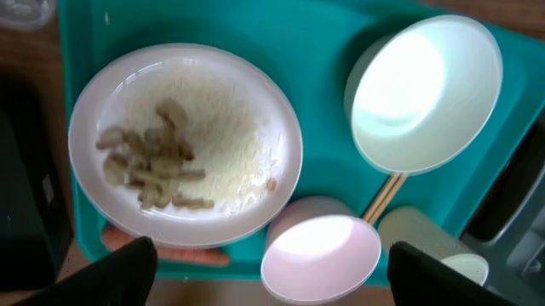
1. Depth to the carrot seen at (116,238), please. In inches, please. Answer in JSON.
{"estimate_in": 10.0}
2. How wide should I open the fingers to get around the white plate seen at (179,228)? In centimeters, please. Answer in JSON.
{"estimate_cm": 18.4}
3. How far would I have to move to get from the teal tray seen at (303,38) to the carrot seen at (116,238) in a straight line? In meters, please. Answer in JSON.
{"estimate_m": 0.242}
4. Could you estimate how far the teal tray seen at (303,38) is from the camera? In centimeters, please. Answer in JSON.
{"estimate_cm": 21.8}
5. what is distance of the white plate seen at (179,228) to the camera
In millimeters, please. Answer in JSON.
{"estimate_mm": 274}
